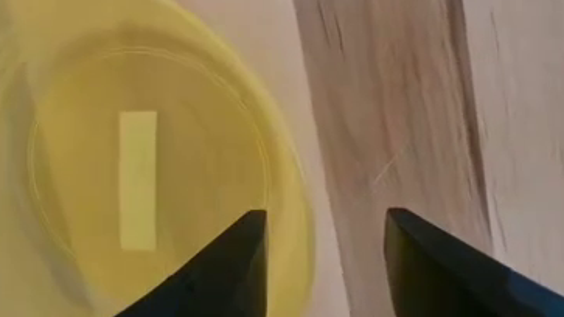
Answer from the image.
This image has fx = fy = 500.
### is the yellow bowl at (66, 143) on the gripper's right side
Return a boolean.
False

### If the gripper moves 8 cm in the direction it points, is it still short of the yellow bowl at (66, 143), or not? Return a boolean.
False

